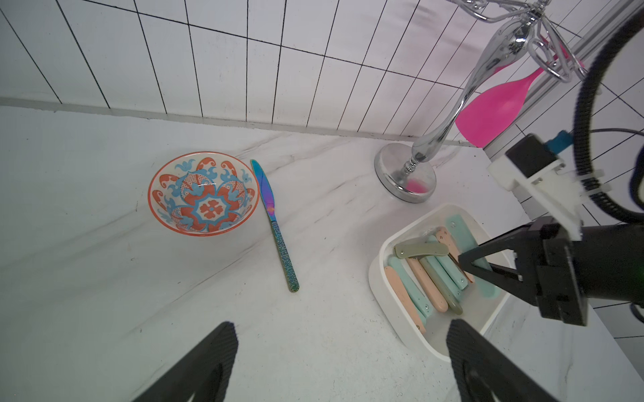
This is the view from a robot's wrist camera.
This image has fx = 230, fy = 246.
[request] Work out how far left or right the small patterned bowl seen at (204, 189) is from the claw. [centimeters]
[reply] Left by 18.7 centimeters
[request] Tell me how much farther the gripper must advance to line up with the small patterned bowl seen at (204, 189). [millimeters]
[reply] 239 millimeters
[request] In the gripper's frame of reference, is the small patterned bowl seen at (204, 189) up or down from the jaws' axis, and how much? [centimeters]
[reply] Down by 4.4 centimeters
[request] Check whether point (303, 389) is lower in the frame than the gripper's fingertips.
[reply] Yes
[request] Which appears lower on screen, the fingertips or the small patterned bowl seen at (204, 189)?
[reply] The fingertips
